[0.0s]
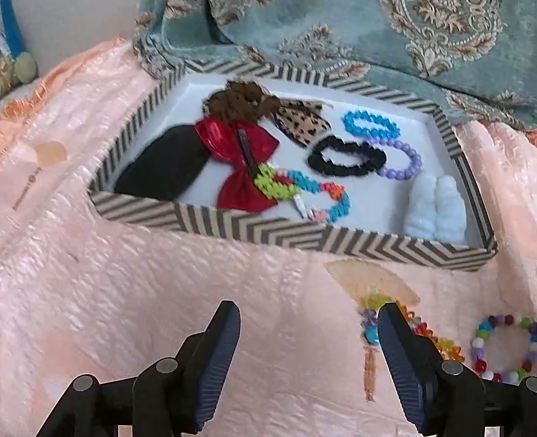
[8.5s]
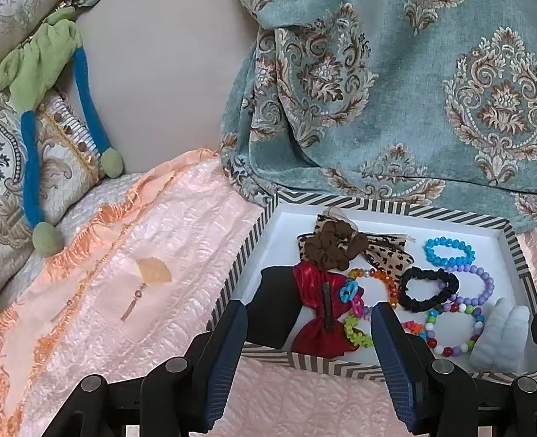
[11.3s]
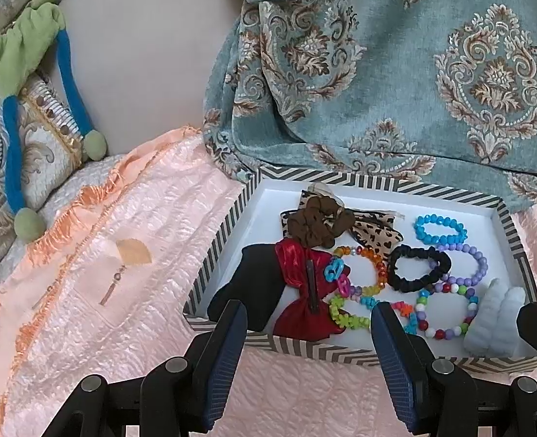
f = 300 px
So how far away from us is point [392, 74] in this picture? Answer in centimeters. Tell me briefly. Roughly 38.2 cm from the viewpoint.
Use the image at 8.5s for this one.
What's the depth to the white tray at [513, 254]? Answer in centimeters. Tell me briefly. 27.7 cm.
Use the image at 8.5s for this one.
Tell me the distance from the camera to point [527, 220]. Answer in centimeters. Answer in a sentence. I'd say 31.9 cm.
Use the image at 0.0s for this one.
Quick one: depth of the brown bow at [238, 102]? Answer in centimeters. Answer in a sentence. The camera is 26.9 cm from the brown bow at [238, 102].
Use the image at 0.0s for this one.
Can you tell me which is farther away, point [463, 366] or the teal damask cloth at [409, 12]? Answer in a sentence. The teal damask cloth at [409, 12] sits farther back.
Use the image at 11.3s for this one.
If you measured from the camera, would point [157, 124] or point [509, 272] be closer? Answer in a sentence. The closer one is point [509, 272].
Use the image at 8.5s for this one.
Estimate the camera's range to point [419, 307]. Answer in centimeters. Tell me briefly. About 26.3 cm.
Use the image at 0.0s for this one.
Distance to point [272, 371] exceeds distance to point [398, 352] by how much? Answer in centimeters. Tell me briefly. Looks like 8.1 cm.
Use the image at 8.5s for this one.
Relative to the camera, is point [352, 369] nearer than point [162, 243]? yes
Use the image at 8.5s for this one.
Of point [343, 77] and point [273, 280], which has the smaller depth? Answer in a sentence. Point [273, 280] is closer.
